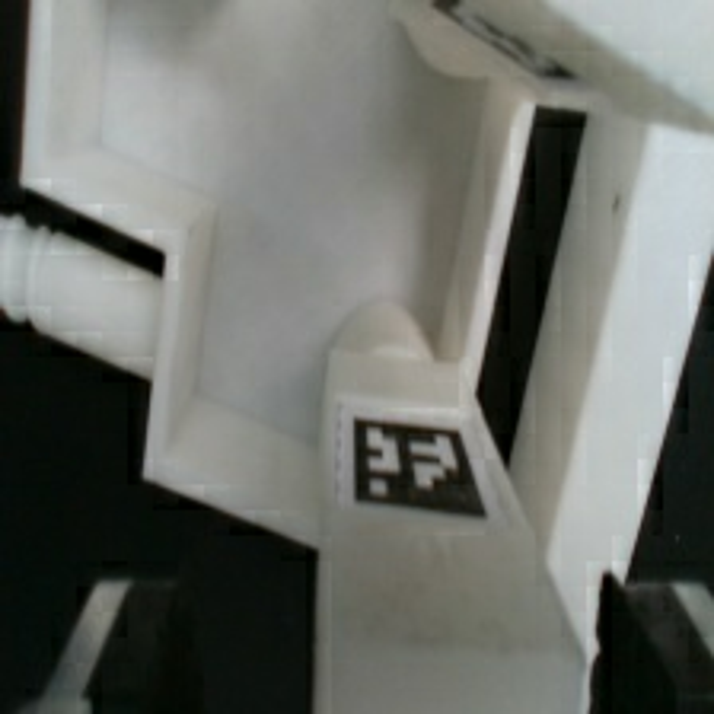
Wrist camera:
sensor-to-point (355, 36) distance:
12.9 centimetres
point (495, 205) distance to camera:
11.1 centimetres
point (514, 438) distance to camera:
15.0 centimetres
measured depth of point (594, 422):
11.9 centimetres
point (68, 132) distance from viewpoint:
11.6 centimetres
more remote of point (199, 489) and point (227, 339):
point (227, 339)
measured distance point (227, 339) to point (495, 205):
7.5 centimetres
